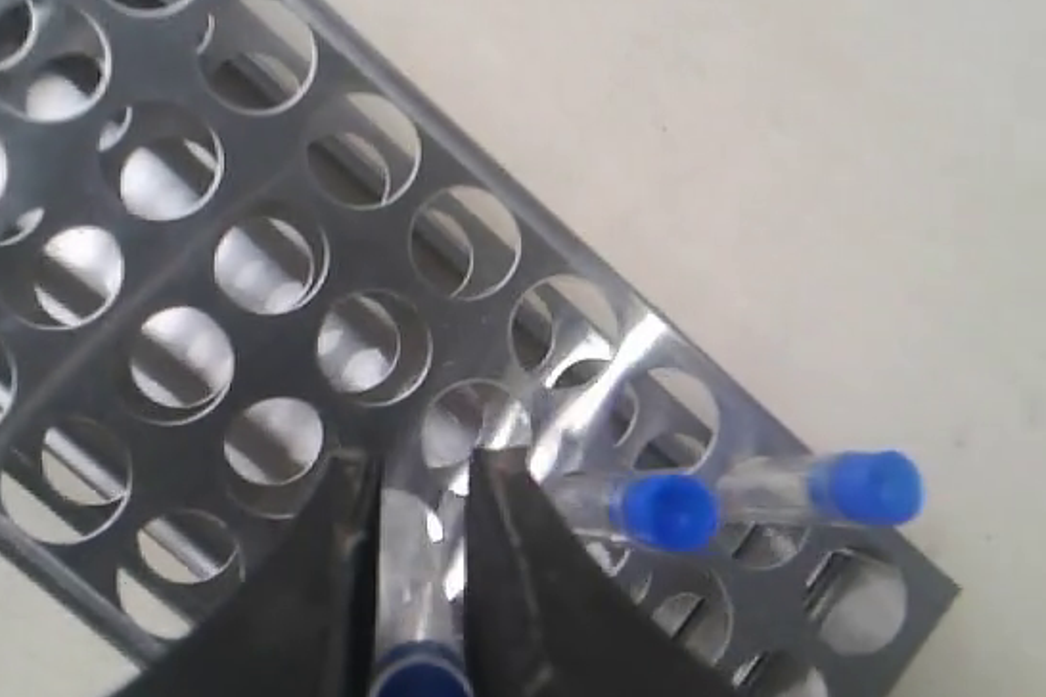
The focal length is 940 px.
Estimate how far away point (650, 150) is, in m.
0.27
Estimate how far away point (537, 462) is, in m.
0.18
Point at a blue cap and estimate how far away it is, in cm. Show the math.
Pixel: (669, 508)
Endpoints: (613, 512), (719, 512)
Apparent size = 719 − 613 = 106 px
Actual size ≈ 1.7 cm
Distance from the camera = focal length × actual size / apparent size = 940 × 1.7 / 106 = 15.1 cm
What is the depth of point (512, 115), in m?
0.27
